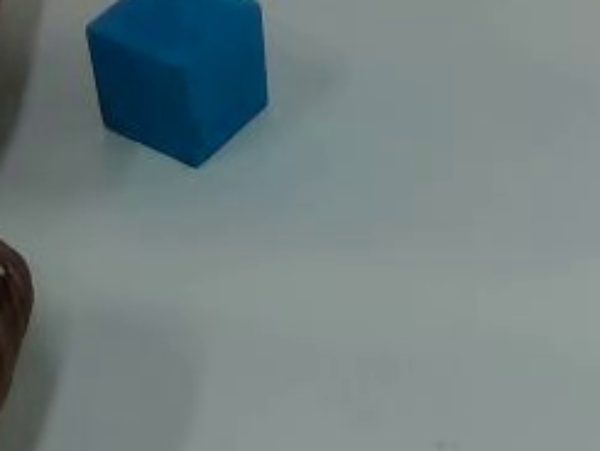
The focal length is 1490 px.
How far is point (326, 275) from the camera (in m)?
0.545
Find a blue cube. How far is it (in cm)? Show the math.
Position in the image: (180, 47)
Edge pixels: (91, 24), (266, 101)
Size in the image = √((266 − 91)² + (101 − 24)²) = 191 px
True size ≈ 7.6 cm
Distance = focal length × true size / size in the image = 1490 × 7.6 / 191 = 59.3 cm
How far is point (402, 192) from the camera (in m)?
0.572
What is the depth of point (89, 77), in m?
0.630
